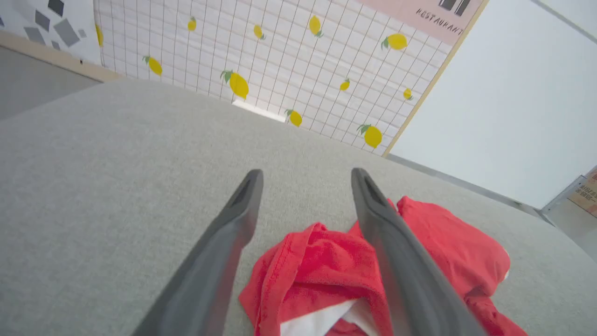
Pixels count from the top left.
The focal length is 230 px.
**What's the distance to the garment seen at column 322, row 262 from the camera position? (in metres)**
0.185 metres

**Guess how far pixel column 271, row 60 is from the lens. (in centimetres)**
83.5 centimetres

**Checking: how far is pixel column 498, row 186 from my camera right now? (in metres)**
1.205 metres

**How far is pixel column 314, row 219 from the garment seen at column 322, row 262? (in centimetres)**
7.6 centimetres

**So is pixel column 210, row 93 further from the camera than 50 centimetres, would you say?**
yes

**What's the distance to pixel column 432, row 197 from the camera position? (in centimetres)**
38.6 centimetres

